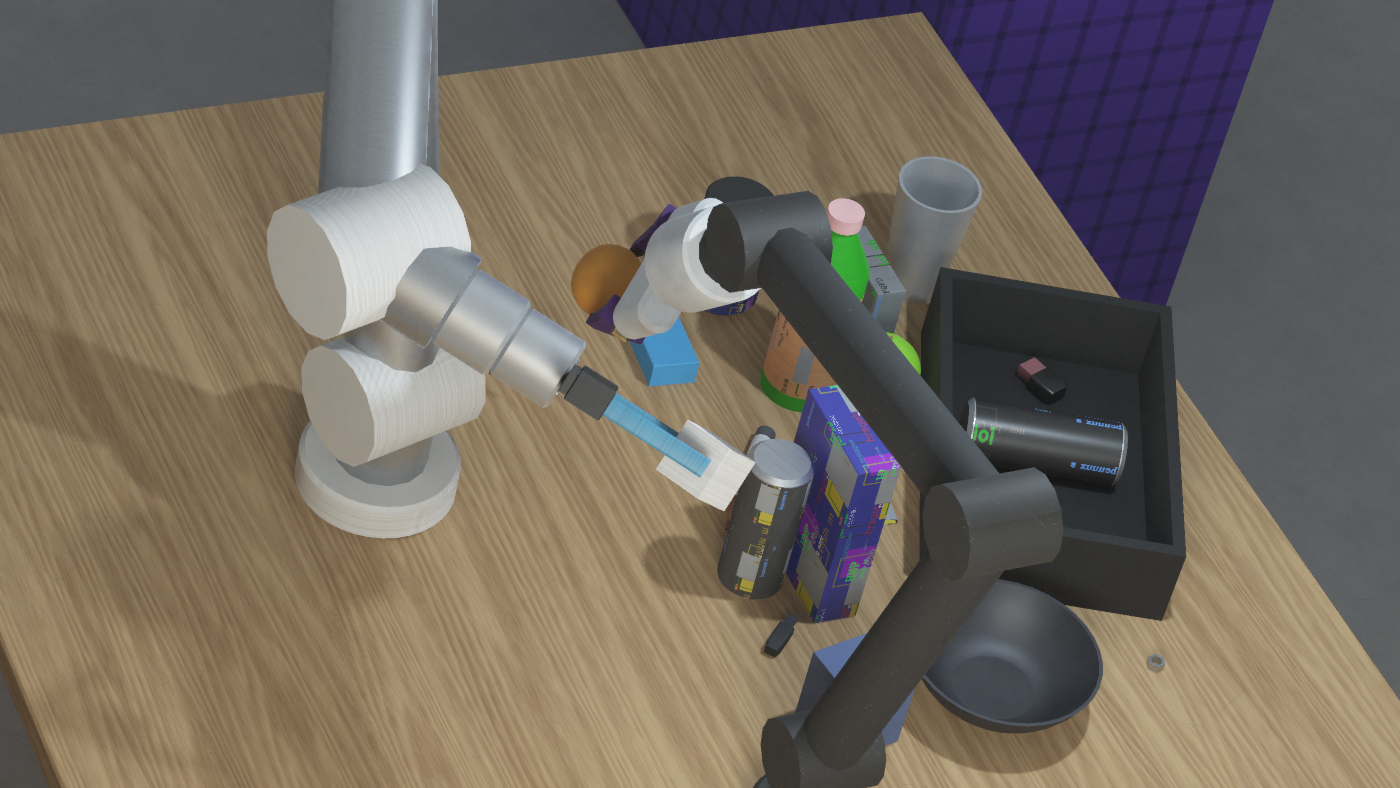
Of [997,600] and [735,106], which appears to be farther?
[735,106]

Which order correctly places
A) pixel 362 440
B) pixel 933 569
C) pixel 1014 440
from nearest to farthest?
pixel 933 569, pixel 362 440, pixel 1014 440

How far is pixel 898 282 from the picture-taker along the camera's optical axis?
349.0 cm

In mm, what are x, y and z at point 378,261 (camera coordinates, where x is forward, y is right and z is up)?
(2864, -221, 91)

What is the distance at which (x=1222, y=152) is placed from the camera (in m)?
4.814

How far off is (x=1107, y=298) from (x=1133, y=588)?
0.986ft

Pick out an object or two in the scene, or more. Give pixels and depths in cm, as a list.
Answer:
- nut [1156, 660]: 331.8 cm
- plug [1042, 381]: 351.0 cm

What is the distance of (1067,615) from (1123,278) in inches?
49.75

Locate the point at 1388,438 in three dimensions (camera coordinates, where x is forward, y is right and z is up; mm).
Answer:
(4503, 744, -48)

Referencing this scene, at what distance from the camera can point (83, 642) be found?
10.246 feet

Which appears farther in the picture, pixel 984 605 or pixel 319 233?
pixel 984 605

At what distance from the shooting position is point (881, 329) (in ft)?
9.496

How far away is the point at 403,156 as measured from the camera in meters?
2.913

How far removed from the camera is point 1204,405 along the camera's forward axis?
4486 millimetres

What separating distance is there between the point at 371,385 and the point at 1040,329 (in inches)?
25.83

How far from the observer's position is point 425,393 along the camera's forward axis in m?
3.190

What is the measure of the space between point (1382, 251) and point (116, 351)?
1.863m

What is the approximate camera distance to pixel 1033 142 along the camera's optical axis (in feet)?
14.019
